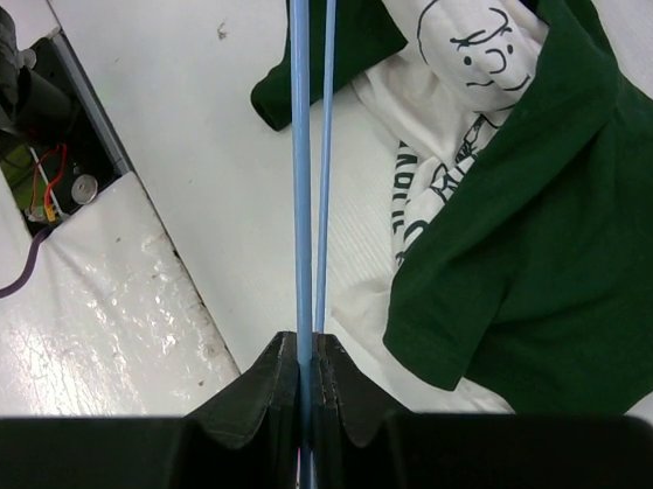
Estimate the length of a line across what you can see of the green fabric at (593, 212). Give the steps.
Physical span ≈ 21.1 cm
Edge pixels: (500, 394), (651, 100)
Span in the image = √((651 − 500)² + (394 − 100)²) = 331 px
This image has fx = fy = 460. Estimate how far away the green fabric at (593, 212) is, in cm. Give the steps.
Depth = focal length × physical span / span in the image = 460 × 21.1 / 331 = 29.3 cm
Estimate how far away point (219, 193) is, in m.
0.405
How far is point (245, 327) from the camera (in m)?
0.379
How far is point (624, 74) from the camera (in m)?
0.326
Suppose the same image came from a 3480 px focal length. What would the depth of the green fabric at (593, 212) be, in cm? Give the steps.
Depth = focal length × physical span / span in the image = 3480 × 21.1 / 331 = 221.8 cm
